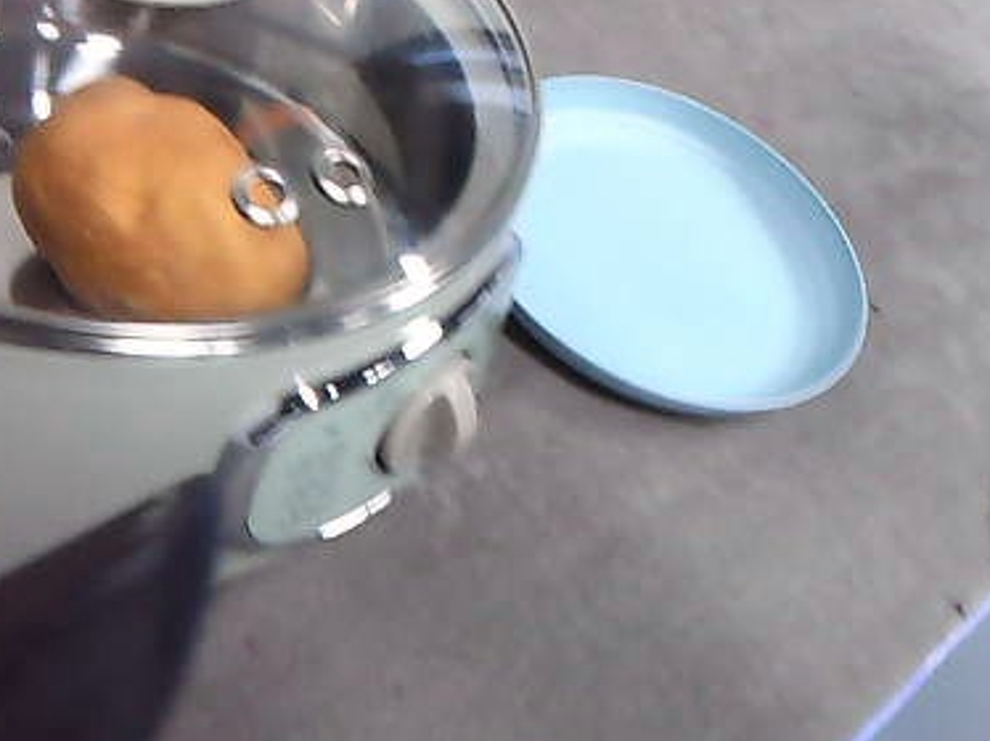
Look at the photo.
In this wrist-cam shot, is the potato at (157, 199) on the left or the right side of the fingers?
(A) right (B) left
(B)
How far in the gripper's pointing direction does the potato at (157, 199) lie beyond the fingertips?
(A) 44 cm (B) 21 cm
(B)
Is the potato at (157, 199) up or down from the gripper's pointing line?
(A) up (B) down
(B)
